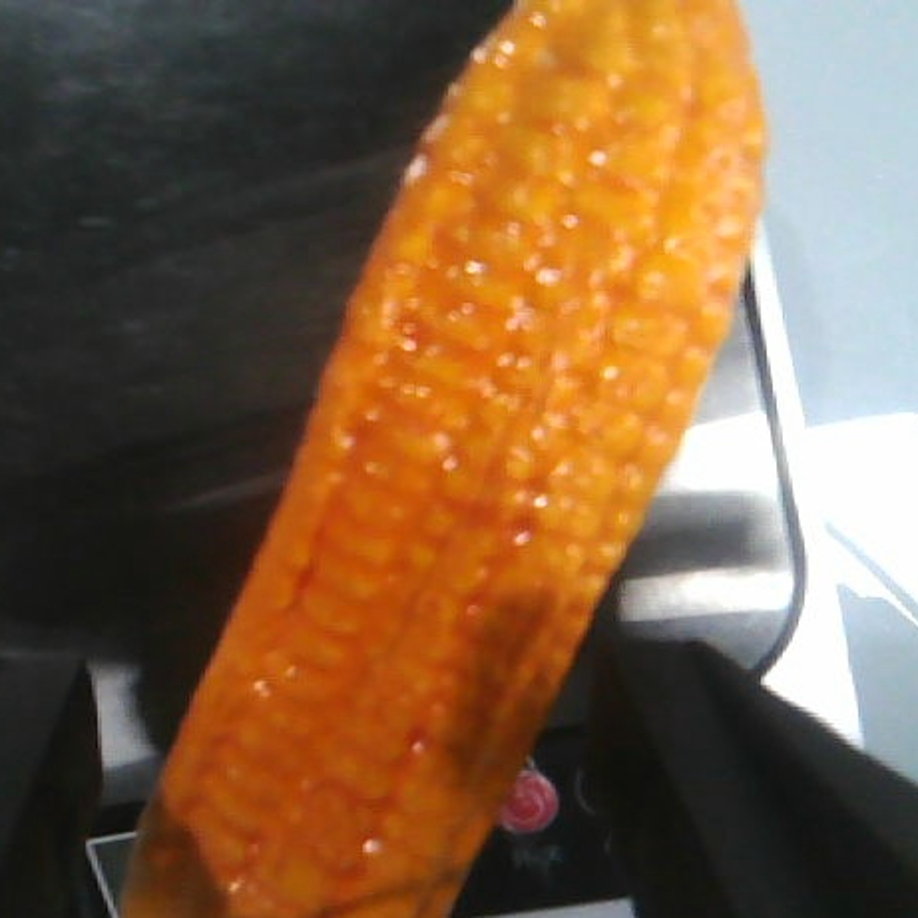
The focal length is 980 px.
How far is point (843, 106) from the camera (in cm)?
15.6
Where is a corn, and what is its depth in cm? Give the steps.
Position in the image: (538, 313)
Edges: (308, 425), (621, 553)
Size in pixels = sqrt((621 - 308)**2 + (553 - 425)**2) = 338 px
Actual size ~ 3.6 cm
Depth = focal length * actual size / size in pixels = 980 * 3.6 / 338 = 10.4 cm
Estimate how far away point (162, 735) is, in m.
0.155
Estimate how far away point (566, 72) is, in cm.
9.7
